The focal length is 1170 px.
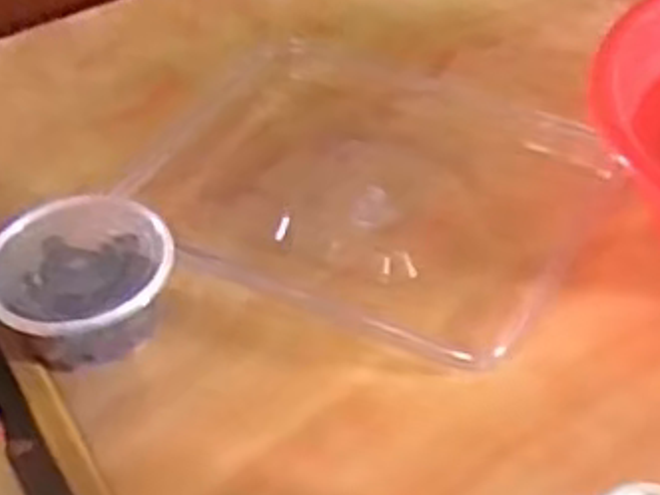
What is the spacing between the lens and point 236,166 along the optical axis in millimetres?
839

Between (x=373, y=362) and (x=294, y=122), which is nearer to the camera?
(x=373, y=362)

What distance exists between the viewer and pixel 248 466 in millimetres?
669

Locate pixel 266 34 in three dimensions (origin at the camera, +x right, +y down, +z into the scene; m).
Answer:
(-0.049, -0.165, 0.931)

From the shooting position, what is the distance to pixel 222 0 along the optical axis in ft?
3.150

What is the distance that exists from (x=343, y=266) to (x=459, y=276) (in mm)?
76

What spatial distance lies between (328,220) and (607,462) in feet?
0.833

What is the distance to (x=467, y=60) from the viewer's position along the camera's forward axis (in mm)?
910

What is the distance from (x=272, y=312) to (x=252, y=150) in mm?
157

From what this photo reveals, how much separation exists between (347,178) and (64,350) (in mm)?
229

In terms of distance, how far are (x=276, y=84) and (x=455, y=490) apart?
1.194 feet

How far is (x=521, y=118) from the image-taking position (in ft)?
2.843

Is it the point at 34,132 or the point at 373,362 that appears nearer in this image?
the point at 373,362

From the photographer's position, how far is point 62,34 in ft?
3.071

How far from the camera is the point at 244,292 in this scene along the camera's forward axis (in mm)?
749

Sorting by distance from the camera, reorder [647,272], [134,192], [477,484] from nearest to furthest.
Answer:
1. [477,484]
2. [647,272]
3. [134,192]

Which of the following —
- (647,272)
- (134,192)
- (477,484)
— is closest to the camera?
(477,484)

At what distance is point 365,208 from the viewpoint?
2.609 feet

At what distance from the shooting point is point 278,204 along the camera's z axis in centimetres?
81.0

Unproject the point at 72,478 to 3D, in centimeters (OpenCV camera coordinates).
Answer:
(-14.2, 12.8, 65.5)

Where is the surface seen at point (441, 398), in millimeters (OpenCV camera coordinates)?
(66, 88, 683)

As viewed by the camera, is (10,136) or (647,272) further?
(10,136)

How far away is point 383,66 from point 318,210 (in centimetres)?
15.8
